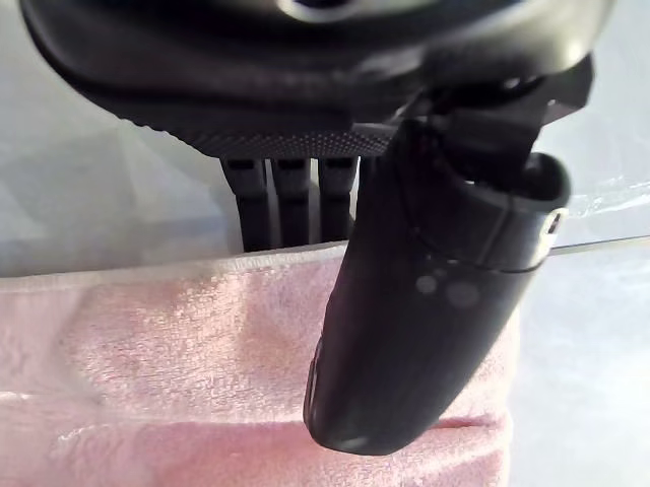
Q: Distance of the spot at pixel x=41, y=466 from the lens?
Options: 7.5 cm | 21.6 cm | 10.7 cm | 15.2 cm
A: 15.2 cm
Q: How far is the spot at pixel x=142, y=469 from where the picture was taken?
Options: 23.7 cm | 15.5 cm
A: 15.5 cm
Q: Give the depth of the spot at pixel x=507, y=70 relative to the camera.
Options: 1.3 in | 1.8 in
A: 1.8 in
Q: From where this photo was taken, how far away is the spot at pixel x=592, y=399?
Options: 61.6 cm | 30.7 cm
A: 30.7 cm
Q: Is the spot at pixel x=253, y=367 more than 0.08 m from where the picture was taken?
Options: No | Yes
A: Yes
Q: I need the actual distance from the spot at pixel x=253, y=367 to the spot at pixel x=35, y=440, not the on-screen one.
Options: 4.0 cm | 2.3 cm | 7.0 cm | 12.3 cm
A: 12.3 cm
